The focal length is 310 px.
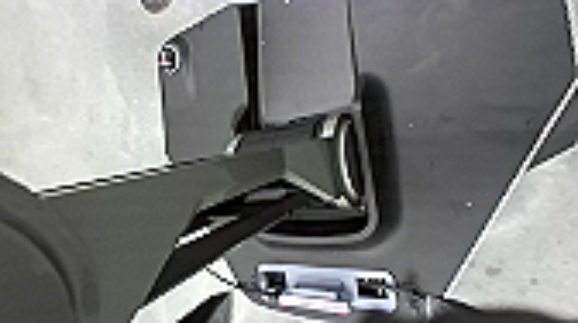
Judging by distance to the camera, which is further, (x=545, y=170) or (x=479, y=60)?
(x=545, y=170)

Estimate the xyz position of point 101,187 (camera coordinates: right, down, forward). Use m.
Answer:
(-0.088, 0.012, 0.146)

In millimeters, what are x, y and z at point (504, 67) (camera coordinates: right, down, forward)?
(242, -106, 348)

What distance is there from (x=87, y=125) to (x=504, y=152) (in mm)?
1391

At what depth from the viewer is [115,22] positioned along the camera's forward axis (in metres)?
1.086

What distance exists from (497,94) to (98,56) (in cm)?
128.8

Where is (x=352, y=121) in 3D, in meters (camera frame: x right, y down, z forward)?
(0.080, -0.049, 0.385)

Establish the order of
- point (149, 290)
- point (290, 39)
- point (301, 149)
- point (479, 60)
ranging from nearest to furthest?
point (149, 290) → point (301, 149) → point (479, 60) → point (290, 39)

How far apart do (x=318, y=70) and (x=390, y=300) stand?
0.358 metres

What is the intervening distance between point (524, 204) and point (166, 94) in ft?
2.420

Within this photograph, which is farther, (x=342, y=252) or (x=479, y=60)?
(x=342, y=252)

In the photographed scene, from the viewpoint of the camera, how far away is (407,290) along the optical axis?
0.399 m

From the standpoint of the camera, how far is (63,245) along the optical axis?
0.123m

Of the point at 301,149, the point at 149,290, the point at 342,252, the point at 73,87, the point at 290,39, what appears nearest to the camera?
the point at 149,290

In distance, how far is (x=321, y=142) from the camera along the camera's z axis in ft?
1.145

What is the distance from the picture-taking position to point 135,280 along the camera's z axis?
15.4 cm

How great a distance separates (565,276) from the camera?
577 mm

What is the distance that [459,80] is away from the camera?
1.212 ft

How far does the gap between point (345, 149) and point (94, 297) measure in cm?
28.2

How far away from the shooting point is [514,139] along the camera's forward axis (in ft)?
1.126

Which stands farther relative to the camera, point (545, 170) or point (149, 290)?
point (545, 170)

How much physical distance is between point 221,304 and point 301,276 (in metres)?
0.410

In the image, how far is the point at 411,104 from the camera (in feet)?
1.285
